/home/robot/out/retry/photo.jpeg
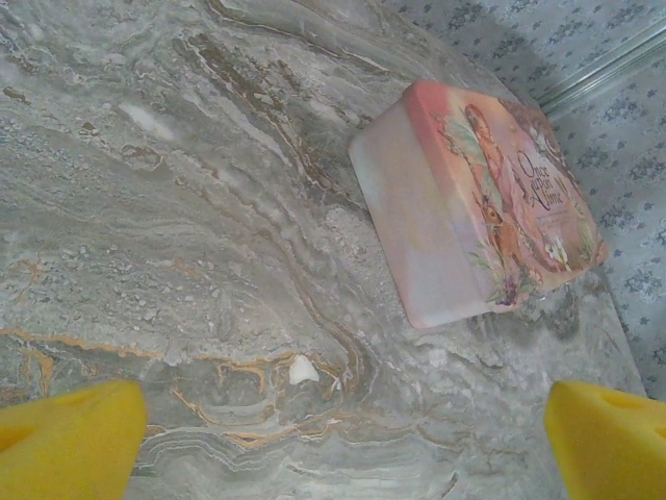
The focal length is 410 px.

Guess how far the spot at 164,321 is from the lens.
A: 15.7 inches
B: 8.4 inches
B
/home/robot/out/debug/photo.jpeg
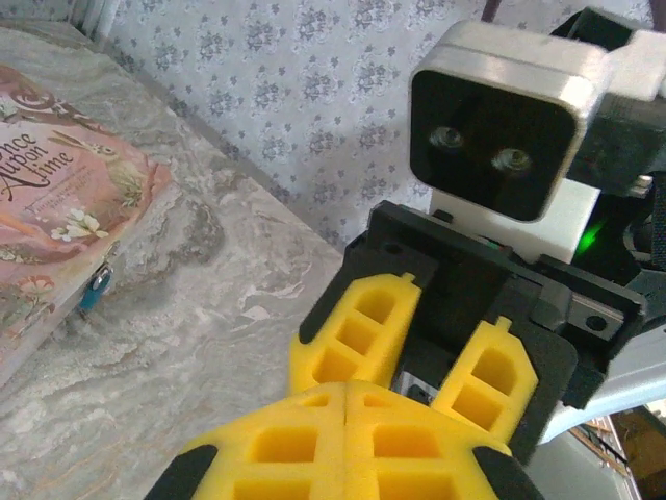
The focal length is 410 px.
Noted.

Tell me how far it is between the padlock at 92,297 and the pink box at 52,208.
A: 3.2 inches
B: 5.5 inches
A
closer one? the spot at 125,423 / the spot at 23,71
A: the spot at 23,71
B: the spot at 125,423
B
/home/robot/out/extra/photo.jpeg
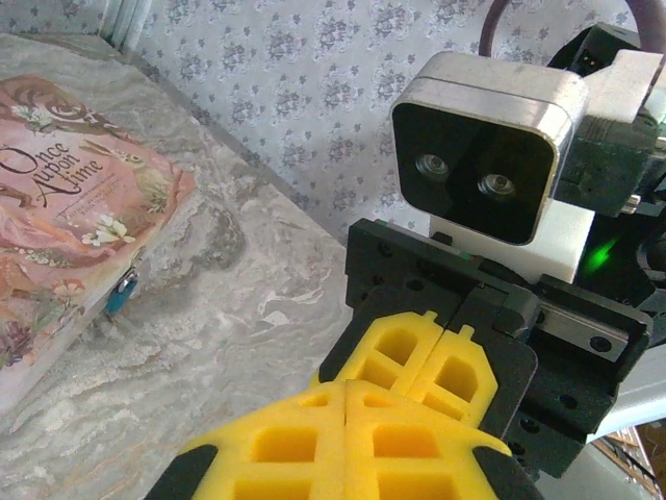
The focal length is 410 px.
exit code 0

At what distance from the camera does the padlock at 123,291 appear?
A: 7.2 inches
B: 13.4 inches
B
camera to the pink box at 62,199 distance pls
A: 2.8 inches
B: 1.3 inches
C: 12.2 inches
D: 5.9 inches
C
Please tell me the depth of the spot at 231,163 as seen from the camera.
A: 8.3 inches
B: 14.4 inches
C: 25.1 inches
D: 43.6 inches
C
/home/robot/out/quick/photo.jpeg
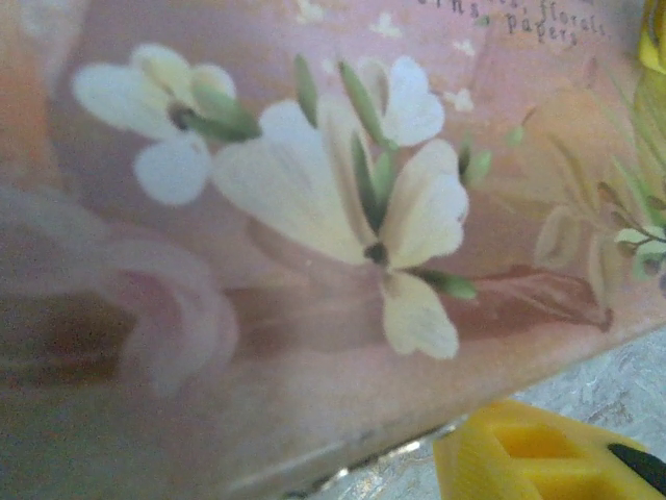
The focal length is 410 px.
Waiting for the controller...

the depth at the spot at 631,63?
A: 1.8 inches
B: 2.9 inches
B
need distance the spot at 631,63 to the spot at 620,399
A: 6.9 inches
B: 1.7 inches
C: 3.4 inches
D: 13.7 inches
A
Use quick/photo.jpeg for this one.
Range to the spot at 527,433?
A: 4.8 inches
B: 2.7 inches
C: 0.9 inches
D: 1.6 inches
B
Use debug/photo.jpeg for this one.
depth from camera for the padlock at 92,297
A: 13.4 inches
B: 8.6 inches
A
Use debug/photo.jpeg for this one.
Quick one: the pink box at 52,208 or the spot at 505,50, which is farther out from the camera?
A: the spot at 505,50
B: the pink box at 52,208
B
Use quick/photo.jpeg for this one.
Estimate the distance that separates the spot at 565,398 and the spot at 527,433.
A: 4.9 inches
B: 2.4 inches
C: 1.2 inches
A
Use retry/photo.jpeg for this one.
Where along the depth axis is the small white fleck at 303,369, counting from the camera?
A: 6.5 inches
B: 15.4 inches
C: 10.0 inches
C
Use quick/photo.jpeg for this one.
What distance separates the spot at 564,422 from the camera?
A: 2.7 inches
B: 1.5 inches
A
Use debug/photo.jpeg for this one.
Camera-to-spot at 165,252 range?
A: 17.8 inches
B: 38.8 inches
A
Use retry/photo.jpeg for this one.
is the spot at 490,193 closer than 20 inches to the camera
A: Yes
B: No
A
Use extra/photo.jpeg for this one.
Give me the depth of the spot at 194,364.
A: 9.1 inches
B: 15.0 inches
B
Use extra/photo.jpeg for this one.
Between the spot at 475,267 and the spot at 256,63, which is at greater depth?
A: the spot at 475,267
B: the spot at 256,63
B
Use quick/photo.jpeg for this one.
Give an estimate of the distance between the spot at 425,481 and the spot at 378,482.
0.7 inches.
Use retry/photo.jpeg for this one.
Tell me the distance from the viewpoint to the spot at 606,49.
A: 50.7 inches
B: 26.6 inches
B
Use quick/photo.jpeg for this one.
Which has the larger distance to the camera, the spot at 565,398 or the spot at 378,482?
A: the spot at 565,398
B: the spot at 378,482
A
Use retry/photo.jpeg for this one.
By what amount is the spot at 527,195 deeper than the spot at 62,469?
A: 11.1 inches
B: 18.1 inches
A
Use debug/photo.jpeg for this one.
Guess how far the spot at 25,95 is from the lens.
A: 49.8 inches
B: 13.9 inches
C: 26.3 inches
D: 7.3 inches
B
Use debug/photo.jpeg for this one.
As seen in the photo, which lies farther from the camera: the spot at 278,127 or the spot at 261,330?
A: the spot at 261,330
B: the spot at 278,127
B
